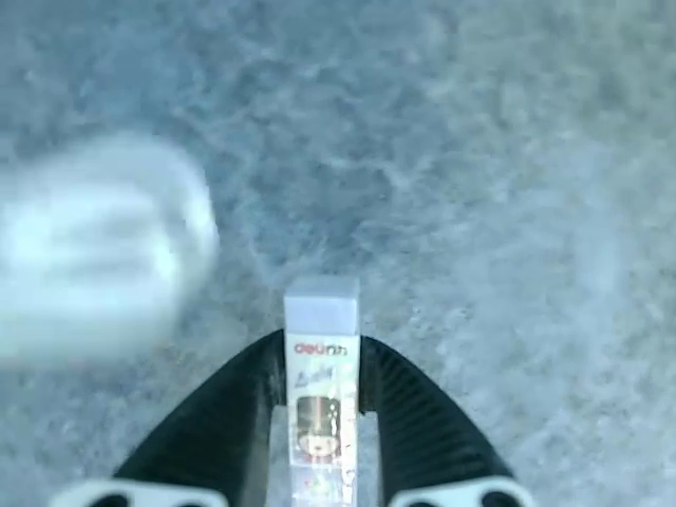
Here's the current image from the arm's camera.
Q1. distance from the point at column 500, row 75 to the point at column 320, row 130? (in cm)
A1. 5.3 cm.

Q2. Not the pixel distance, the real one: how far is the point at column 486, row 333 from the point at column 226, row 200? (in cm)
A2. 9.2 cm.

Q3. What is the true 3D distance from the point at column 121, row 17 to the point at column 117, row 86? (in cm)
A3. 1.8 cm.

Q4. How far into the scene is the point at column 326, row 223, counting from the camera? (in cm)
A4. 14.5 cm.

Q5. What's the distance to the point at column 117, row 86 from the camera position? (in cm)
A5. 13.5 cm.

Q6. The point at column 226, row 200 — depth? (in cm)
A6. 14.3 cm.

